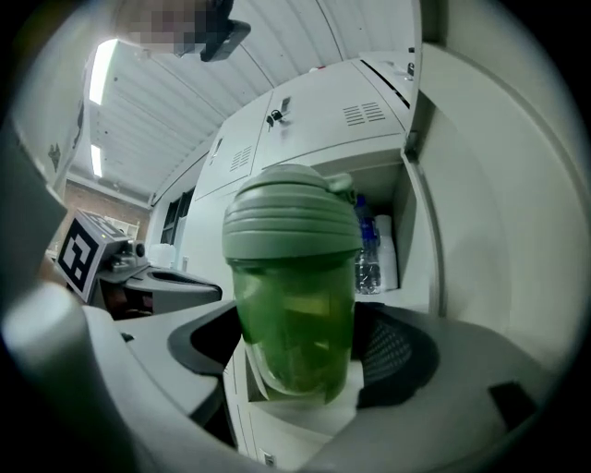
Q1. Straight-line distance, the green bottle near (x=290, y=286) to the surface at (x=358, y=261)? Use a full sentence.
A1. Between the green bottle near (x=290, y=286) and the surface at (x=358, y=261), the distance is 27.6cm.

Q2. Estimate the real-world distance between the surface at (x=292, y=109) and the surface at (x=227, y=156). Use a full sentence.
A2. The distance from the surface at (x=292, y=109) to the surface at (x=227, y=156) is 21.8cm.

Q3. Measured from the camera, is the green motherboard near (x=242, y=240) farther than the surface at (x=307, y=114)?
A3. I don't see any green motherboard in this image.

